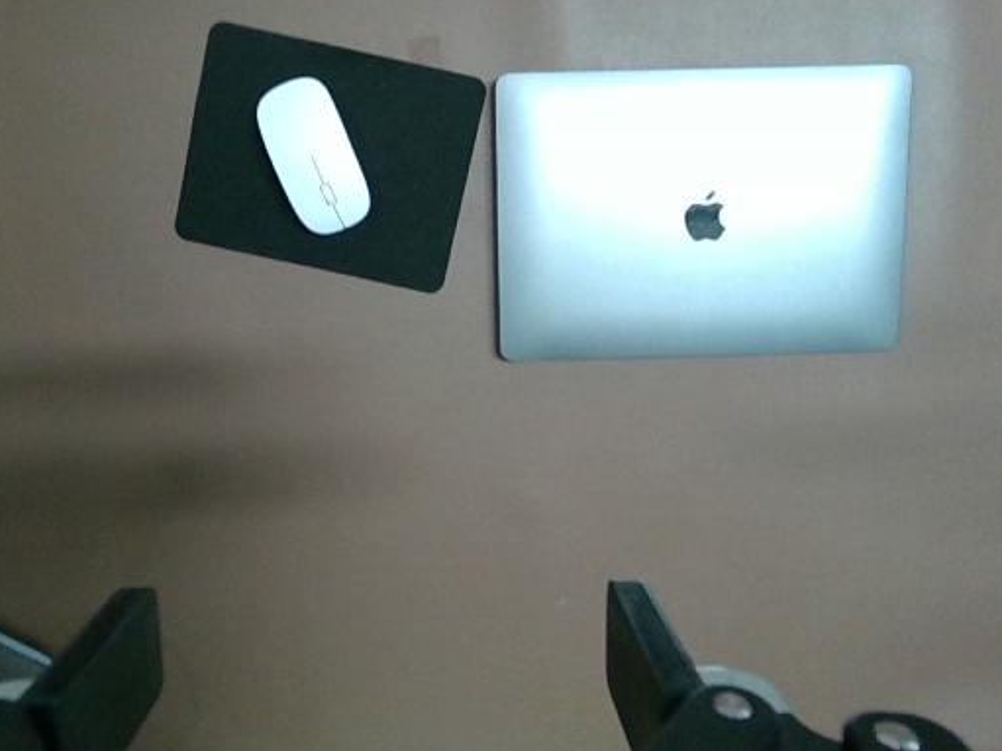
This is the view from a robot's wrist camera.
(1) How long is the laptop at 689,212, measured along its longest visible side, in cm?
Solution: Around 30.2cm, longest side.
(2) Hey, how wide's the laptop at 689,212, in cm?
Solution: 20.8cm, roughly.
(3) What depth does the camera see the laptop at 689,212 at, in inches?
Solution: Estimated at 22.0in.
